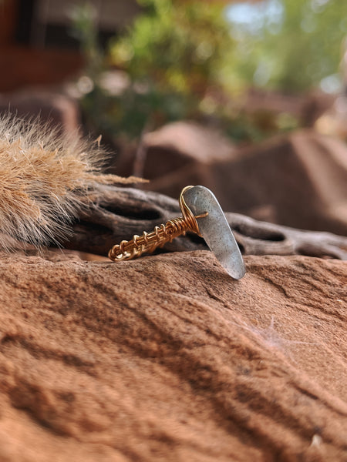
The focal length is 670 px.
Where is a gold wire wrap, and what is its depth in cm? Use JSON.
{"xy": [157, 234], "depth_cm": 13.5}
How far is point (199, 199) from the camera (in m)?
0.131
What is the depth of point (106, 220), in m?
0.142
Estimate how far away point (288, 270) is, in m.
0.139
